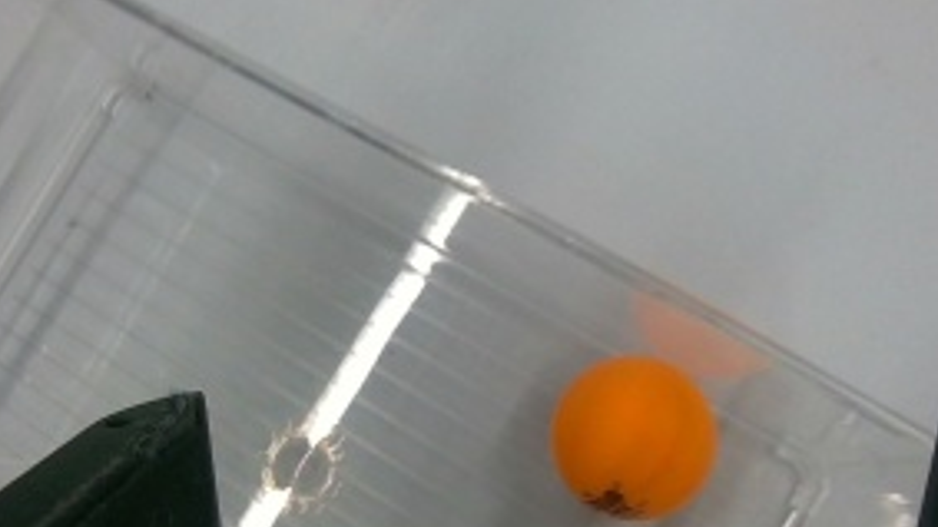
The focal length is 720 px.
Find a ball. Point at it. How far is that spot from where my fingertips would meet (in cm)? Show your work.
Where the fingertips would meet: pixel (565, 419), depth ≈ 11.4 cm
Ball: pixel (634, 435), depth ≈ 16.4 cm
Forward = object depth − fingertip depth = 16.4 − 11.4 = 5.0 cm
Right of the fingertips ≈ 2.0 cm
Down from the fingertips ≈ 0.7 cm
Distance = √(forward² + right² + down²) = √(5.0² + 2.0² + 0.7²) = 5.4 cm
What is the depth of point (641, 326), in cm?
21.1
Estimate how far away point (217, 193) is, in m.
0.235
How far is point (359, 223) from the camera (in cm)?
22.6
